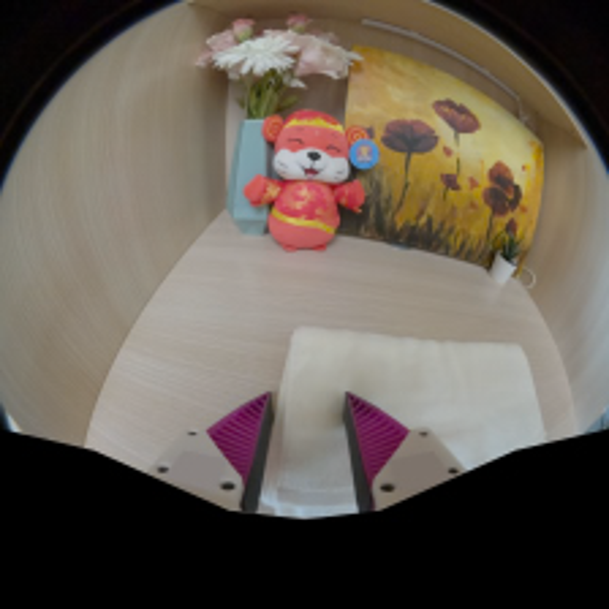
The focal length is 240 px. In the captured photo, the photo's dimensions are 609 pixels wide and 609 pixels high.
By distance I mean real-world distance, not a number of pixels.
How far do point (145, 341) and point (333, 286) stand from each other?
0.795 ft

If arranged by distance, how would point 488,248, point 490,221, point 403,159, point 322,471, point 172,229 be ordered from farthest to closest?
point 488,248 → point 490,221 → point 403,159 → point 172,229 → point 322,471

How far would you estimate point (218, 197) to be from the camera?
42.4cm

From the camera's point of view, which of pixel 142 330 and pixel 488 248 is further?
pixel 488 248

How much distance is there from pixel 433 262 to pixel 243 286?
33.1 centimetres

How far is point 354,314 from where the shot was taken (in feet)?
0.909

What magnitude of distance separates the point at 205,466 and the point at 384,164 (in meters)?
0.427

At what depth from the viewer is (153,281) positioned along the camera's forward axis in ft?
0.889

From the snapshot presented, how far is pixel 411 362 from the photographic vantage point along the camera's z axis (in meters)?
0.218

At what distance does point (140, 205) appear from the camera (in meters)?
0.209

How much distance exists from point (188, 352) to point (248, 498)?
7.44 inches

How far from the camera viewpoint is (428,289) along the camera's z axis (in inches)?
12.81

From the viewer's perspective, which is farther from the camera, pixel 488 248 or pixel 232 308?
pixel 488 248

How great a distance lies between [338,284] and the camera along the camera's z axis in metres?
0.314

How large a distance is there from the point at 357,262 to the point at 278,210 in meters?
0.141

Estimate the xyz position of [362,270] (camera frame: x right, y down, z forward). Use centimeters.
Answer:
(8.5, -4.9, 34.2)

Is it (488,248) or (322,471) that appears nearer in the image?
(322,471)

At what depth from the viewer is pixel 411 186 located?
1.120ft

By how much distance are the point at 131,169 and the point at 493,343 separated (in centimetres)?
48.3

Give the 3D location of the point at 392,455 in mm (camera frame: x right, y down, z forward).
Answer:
(38, 65, 81)

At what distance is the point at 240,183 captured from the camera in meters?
0.319

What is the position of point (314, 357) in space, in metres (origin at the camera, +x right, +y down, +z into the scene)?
(0.008, 0.050, 0.219)

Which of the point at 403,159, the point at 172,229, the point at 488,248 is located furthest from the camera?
the point at 488,248
